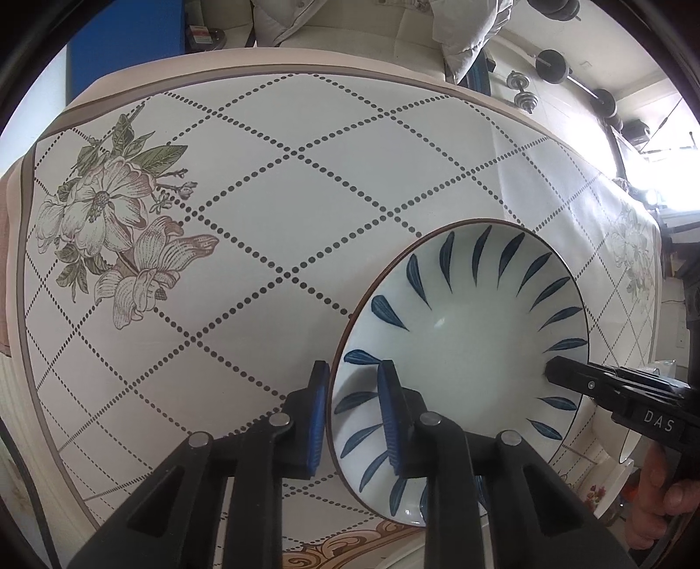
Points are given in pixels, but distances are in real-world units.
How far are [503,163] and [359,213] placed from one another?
115 mm

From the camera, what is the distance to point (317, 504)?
0.456 feet

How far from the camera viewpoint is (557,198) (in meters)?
0.159

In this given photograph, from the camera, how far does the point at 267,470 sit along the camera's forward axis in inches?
2.13

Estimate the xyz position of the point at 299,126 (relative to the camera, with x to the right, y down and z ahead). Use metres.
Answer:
(-0.029, -0.097, 0.127)

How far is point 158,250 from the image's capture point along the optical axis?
4.65 inches

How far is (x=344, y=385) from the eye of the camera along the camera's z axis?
11.2cm

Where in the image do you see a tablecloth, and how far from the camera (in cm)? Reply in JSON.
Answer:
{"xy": [244, 209], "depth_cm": 12.6}

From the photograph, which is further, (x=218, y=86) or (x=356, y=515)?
(x=356, y=515)

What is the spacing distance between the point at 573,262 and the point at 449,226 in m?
0.149

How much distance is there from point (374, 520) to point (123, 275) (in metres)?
0.234

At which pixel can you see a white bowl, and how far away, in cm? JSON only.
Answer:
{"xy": [463, 332], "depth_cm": 13.9}

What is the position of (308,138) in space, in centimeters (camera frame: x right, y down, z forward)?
(-2.4, -8.8, 12.8)

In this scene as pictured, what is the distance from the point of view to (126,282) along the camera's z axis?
0.115 metres

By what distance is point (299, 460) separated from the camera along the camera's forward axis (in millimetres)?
62

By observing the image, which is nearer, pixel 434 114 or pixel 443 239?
pixel 443 239

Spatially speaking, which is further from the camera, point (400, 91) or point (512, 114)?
point (512, 114)

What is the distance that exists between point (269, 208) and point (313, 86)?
87mm

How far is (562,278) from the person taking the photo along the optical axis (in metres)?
0.130
